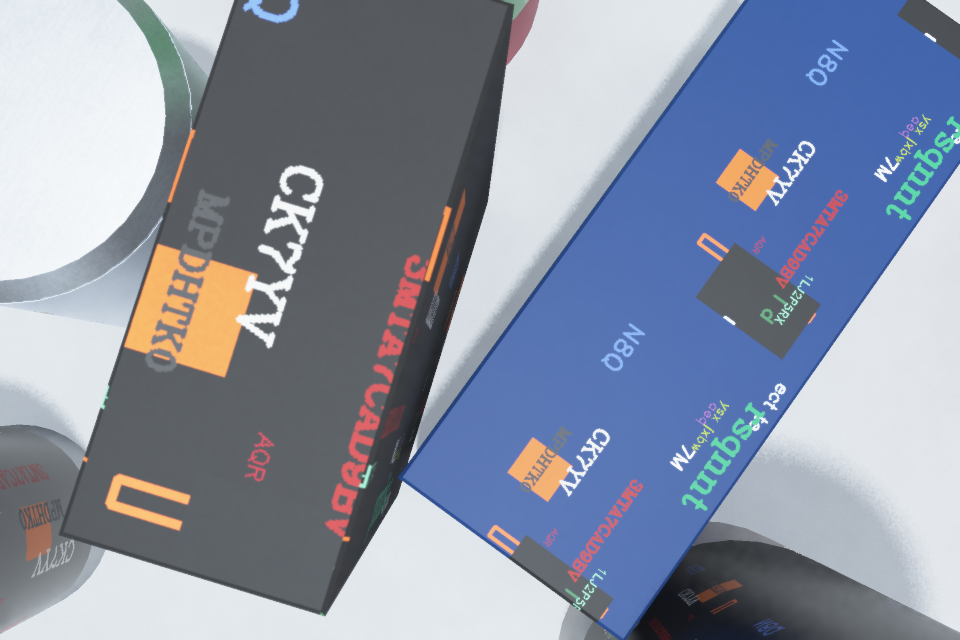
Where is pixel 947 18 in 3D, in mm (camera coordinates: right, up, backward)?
(105, 67, -232)

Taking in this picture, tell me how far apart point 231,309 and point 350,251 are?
0.019m

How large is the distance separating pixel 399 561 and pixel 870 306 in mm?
163

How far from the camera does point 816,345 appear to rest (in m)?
0.227

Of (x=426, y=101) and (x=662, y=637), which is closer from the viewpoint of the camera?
(x=426, y=101)

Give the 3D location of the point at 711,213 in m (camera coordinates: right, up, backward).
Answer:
(0.051, 0.023, -0.228)

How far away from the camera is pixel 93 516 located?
0.480 feet

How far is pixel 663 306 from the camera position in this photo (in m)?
0.227

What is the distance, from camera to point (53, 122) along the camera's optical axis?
0.207 meters

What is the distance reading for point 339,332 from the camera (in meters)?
0.149

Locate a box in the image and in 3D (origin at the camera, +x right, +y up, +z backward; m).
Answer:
(298, 293), at (-0.026, 0.004, -0.149)

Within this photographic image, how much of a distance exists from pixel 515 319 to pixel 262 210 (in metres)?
0.087

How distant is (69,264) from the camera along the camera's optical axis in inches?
8.07

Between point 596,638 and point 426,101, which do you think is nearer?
point 426,101

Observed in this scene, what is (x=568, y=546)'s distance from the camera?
223 millimetres

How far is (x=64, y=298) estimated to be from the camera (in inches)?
8.44

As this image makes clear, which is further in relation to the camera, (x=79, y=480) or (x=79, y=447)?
(x=79, y=447)

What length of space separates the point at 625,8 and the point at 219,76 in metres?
0.201
